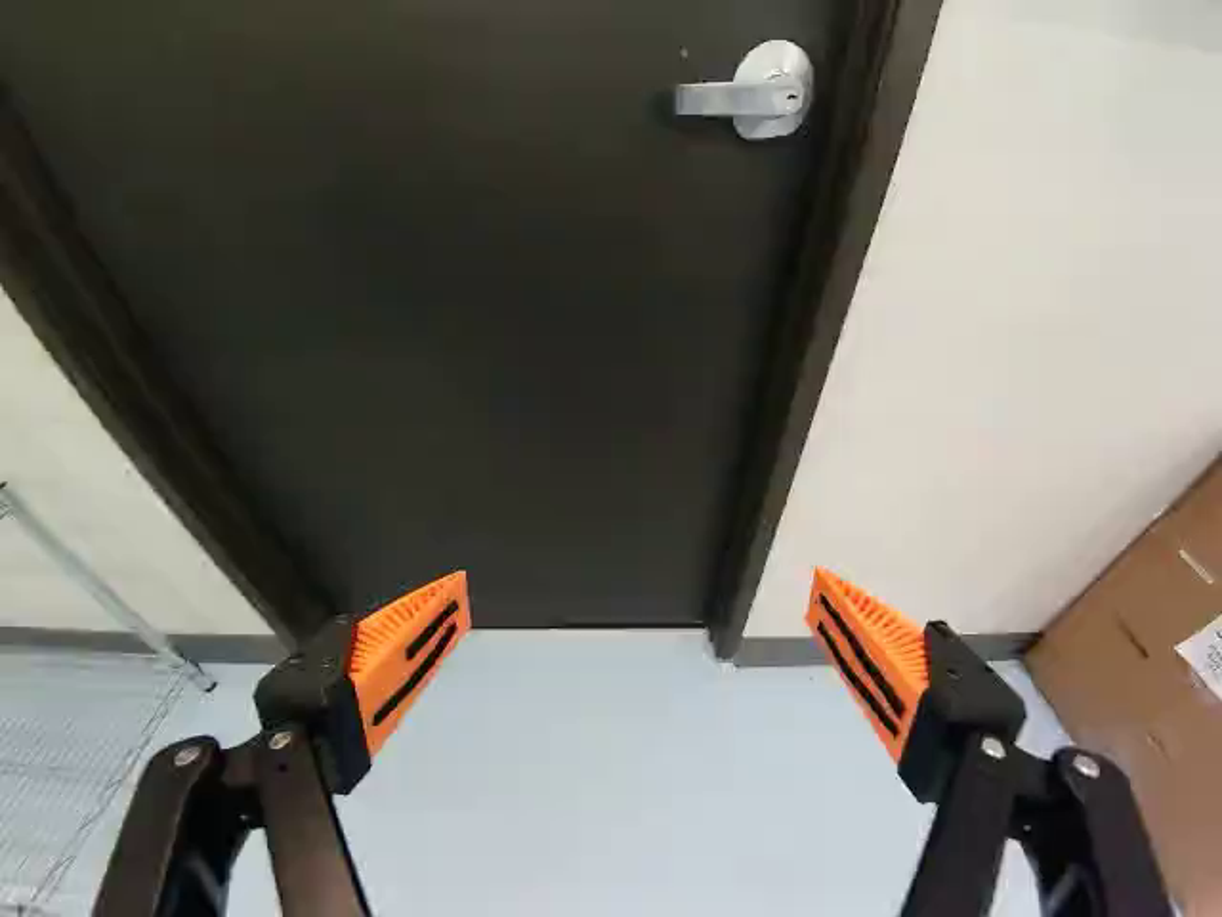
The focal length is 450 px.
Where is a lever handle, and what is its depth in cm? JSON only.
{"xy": [749, 92], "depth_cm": 44.5}
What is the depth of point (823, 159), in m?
0.495
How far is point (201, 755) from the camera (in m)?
0.101
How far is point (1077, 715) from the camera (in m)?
0.940
